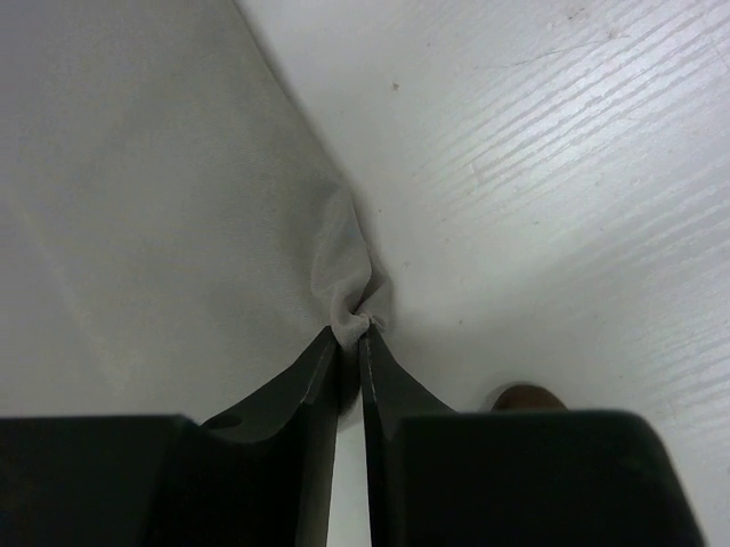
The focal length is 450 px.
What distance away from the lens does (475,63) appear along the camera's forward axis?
152 mm

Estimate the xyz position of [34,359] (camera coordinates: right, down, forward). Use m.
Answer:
(-0.194, 0.048, 0.260)

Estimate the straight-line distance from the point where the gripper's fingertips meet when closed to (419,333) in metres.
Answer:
0.031

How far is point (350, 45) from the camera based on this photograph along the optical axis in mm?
167

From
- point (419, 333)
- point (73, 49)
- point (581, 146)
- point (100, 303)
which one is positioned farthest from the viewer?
point (100, 303)

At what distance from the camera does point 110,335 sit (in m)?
0.231

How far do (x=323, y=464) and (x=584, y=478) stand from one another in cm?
8.2

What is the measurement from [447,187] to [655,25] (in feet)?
0.248

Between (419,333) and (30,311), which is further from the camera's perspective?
(30,311)

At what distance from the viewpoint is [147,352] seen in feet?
0.732

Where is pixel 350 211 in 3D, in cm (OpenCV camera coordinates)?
(-0.6, -2.4, 16.9)

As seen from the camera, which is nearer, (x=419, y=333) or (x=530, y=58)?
(x=530, y=58)

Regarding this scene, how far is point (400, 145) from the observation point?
0.537 feet

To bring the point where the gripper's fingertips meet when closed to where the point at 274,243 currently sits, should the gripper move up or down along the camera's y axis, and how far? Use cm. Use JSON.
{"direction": "up", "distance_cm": 3.3}

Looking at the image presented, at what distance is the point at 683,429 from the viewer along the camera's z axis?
0.136 m

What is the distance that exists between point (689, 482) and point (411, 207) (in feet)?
0.408

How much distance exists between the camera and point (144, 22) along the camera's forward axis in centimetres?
18.8

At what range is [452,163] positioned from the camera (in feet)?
0.517

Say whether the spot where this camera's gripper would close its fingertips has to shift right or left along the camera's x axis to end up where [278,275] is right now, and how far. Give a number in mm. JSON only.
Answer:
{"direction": "left", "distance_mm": 30}

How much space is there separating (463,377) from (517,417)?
0.134 meters

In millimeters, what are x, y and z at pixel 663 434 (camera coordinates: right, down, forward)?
(92, 49, 139)

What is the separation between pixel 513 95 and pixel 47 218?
243mm

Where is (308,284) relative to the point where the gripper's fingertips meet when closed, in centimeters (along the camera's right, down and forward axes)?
(-1.8, -1.6, 2.6)

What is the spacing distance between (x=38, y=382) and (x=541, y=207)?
0.944 ft

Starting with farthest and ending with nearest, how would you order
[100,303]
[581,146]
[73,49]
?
[100,303] → [73,49] → [581,146]

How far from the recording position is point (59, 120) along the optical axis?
214 mm
